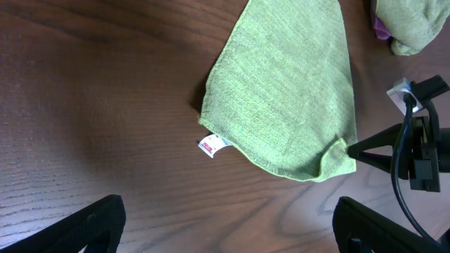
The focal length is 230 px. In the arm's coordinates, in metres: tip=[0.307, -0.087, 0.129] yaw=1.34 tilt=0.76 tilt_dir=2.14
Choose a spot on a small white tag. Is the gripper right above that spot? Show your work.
Small white tag: at (213, 143)
Going straight down, the gripper lands at: (141, 169)
Error right in the picture: about 0.076 m
Error up in the picture: about 0.025 m
Picture right, in the arm's axes = (cos(yaw), sin(yaw)) = (cos(1.34), sin(1.34)) = (0.229, 0.973)
Picture up, in the arm's axes = (-sin(yaw), cos(yaw)) = (-0.973, 0.229)
Move = error right * picture right + error up * picture up = 0.076 * (0.229, 0.973) + 0.025 * (-0.973, 0.229) = (-0.007, 0.080) m
Target = tip + move = (0.307, -0.087) + (-0.007, 0.080) = (0.300, -0.007) m
Length of the move = sqrt((-0.007)^2 + 0.080^2) = 0.080 m
Lined up (within 0.02 m)? 0.080 >= 0.02, so no
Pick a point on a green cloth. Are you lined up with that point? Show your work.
Green cloth: at (278, 108)
Going straight down, the gripper lands at: (141, 169)
Error right in the picture: about 0.173 m
Error up in the picture: about 0.072 m
Picture right, in the arm's axes = (cos(yaw), sin(yaw)) = (cos(1.34), sin(1.34)) = (0.229, 0.973)
Picture up, in the arm's axes = (-sin(yaw), cos(yaw)) = (-0.973, 0.229)
Move = error right * picture right + error up * picture up = 0.173 * (0.229, 0.973) + 0.072 * (-0.973, 0.229) = (-0.030, 0.185) m
Target = tip + move = (0.307, -0.087) + (-0.030, 0.185) = (0.277, 0.098) m
Length of the move = sqrt((-0.030)^2 + 0.185^2) = 0.187 m
Lined up (within 0.02 m)? 0.187 >= 0.02, so no
